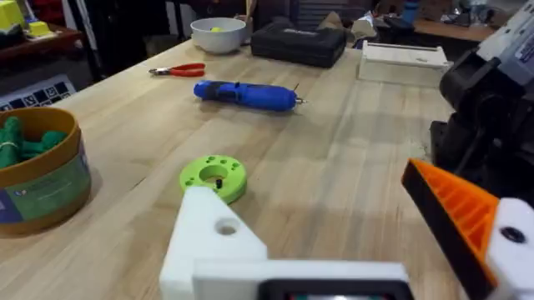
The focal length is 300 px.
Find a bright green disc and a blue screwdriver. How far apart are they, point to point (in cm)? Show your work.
Bright green disc: pixel (212, 167), depth ≈ 42.1 cm
Blue screwdriver: pixel (275, 98), depth ≈ 56.4 cm
Difference across the image ≈ 15.3 cm
Depth difference = 56.4 - 42.1 = 14.3 cm
Total distance = √(difference across the image² + depth difference²) = √(15.3² + 14.3²) = 20.9 cm
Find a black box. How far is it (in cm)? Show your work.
Position in the image: (314, 48)
Edge pixels: (251, 39), (343, 49)
Size in pixels = √((343 - 251)² + (49 - 39)²) = 93 px
Actual size ≈ 24.9 cm
Depth = focal length × actual size / size in pixels = 300 × 24.9 / 93 = 80.3 cm
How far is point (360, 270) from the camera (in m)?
0.10
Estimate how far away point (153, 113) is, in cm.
57.9
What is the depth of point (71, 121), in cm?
37.7
